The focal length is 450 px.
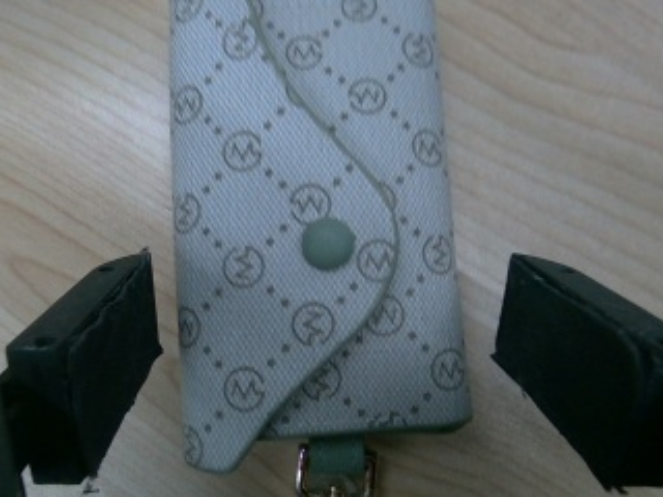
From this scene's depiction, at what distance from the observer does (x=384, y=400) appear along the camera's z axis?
0.093 m

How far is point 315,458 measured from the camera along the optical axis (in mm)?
99

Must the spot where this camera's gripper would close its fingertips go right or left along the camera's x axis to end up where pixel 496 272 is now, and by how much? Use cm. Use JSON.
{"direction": "right", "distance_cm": 4.4}

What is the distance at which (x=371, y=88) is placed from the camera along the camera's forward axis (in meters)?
0.101

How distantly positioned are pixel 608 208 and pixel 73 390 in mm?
128

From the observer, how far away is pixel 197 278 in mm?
91

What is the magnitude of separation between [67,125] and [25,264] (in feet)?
0.127

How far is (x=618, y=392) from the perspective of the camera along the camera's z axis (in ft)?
0.217

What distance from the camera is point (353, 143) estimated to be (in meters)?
0.096

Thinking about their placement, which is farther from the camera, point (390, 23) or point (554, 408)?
point (390, 23)

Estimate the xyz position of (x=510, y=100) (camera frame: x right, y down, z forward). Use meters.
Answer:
(0.048, -0.040, 0.125)

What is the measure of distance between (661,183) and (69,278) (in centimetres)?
15.6

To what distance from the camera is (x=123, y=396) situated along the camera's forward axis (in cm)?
7.2

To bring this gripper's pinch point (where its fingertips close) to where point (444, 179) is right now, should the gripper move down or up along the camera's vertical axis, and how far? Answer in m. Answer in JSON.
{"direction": "up", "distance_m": 0.022}

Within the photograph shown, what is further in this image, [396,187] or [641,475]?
[396,187]

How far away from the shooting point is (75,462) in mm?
60

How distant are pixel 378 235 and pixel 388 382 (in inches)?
1.19

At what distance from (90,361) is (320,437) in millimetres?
53

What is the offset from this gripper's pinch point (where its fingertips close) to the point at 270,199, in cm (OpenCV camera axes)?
(-1.1, -1.6, -2.2)

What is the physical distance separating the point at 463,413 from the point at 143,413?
75mm

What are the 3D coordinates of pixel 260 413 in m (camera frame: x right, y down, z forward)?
(-0.014, 0.033, 0.088)

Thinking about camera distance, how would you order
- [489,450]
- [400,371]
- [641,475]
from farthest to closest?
[489,450] → [400,371] → [641,475]

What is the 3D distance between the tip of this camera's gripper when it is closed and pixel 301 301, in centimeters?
2.4

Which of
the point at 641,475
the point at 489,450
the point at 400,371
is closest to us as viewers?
the point at 641,475

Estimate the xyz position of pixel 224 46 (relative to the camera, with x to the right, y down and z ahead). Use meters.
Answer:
(-0.023, -0.043, 0.094)

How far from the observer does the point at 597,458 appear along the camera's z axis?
0.231 ft

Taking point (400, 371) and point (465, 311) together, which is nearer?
point (400, 371)
